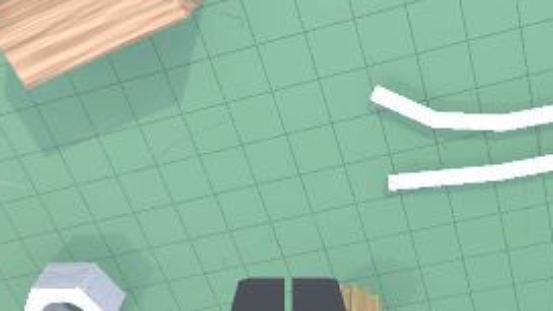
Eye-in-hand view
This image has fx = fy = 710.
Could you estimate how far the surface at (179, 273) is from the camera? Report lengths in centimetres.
32.6
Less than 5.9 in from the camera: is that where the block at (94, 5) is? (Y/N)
N
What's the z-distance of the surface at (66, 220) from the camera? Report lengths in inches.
12.6
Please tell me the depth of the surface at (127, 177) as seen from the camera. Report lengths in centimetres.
30.6
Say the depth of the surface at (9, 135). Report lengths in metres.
0.303
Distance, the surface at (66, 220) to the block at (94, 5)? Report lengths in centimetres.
11.9
